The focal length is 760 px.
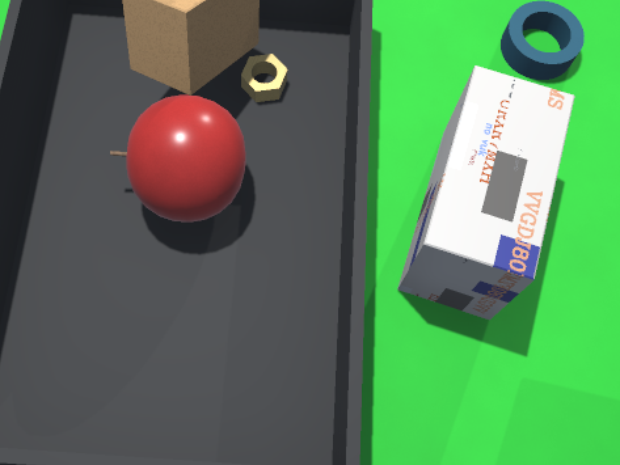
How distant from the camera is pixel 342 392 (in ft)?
1.23

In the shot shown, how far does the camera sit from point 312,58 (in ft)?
1.63

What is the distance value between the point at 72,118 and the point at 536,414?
0.33 m

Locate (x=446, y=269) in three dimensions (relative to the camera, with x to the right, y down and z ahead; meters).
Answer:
(0.070, 0.019, 0.394)

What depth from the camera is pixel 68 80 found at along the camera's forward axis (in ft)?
1.57

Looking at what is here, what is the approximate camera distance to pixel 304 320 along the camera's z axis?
17.09 inches

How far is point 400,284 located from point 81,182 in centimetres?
19.9

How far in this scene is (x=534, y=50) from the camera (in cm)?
49.0

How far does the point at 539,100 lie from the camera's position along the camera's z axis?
0.41 metres

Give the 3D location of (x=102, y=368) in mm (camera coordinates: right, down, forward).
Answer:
(-113, 74, 418)

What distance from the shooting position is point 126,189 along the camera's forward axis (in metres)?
0.46

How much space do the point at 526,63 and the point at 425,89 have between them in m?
0.07

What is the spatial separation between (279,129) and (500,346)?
18.6 cm

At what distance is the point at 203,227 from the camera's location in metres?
0.45
